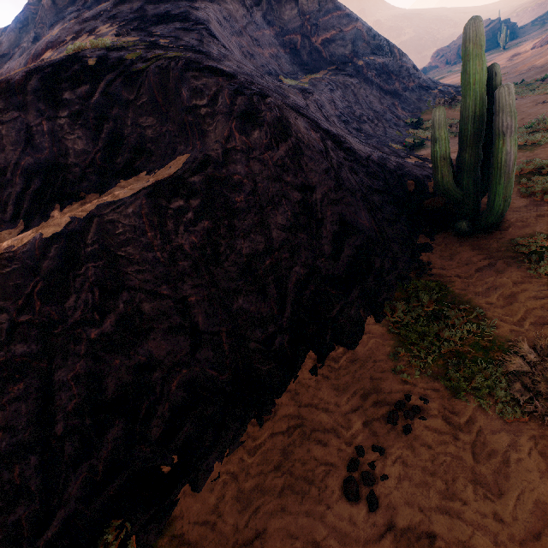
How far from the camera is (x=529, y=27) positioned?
5528 cm

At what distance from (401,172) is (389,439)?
7.39 metres

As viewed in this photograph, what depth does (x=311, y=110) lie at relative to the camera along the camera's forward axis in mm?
10453

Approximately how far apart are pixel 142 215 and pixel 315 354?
3.82m

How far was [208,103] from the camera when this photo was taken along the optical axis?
566cm

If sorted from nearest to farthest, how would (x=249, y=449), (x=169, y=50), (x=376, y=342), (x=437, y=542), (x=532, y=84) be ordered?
(x=437, y=542) → (x=249, y=449) → (x=376, y=342) → (x=169, y=50) → (x=532, y=84)

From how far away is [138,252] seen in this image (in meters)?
4.43

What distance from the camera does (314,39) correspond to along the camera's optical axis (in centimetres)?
1861

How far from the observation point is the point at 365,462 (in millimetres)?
3377

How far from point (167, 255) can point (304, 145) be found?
143 inches

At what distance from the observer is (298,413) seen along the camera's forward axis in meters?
4.30

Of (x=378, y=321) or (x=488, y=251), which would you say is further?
(x=488, y=251)

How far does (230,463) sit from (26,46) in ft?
97.7

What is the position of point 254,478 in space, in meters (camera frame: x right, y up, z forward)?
(-0.26, -2.75, 3.69)

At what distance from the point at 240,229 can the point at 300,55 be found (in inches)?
761

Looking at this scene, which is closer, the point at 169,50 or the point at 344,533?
the point at 344,533

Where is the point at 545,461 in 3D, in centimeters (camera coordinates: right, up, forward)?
(286, -198, 288)

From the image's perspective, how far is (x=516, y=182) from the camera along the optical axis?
7973mm

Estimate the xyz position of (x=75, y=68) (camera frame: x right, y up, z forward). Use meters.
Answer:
(-4.64, 4.80, 6.41)

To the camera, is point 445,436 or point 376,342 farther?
point 376,342

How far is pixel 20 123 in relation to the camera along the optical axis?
19.8ft

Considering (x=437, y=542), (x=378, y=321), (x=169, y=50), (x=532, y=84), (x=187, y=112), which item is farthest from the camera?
(x=532, y=84)

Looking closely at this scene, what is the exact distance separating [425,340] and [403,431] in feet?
5.11
